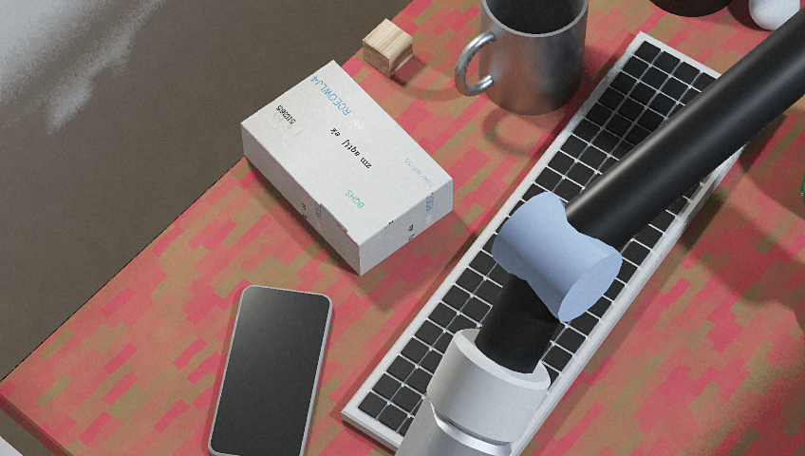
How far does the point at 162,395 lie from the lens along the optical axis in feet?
6.051

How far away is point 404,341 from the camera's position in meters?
1.851

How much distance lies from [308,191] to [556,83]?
0.746 feet

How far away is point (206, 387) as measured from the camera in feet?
6.062

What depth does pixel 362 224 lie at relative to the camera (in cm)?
186.6

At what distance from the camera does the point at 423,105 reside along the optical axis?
1.982 meters

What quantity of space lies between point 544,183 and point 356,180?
0.155m

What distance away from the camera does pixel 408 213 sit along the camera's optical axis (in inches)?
73.88

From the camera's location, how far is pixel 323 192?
1882 mm

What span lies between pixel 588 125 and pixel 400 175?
0.170m

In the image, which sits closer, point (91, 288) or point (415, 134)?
point (415, 134)

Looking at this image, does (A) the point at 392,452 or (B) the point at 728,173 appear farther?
(B) the point at 728,173

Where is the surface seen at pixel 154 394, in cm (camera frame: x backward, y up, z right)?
(-184.5, -12.9, -19.2)

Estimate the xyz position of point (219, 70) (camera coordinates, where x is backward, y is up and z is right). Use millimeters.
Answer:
(-2576, 170, -197)

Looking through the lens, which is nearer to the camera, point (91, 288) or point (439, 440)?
point (439, 440)

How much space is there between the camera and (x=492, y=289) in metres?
1.871

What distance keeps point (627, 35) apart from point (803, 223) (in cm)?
22.9
